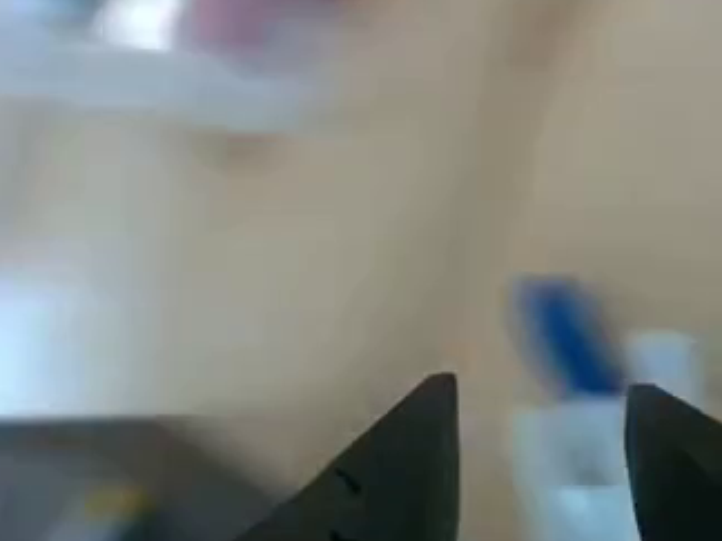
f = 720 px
**Question:** how far is it the blurred blue-and-white marker at (571, 361) to pixel (32, 348)
Report lengths in cm.
**Answer:** 22.7

**Question:** So how far away from us is the blurred blue-and-white marker at (571, 361) in this picture (cm)?
**Answer:** 21.0

**Question:** what is distance of pixel (326, 10) to the camera
Report lengths in cm.
**Answer:** 24.8

**Question:** Depth ordering question: pixel (433, 410) in front of pixel (130, 90) relative to the camera? Answer yes or no.
**Answer:** yes

**Question:** How far is pixel (92, 161) from where the picture was taken (cm)?
**Answer:** 31.2

**Question:** Distance of pixel (92, 161) relative to pixel (462, 217) (cm)?
**Answer:** 16.2

**Question:** How far back from the lens is pixel (462, 217) (cm)?
**Answer:** 23.2

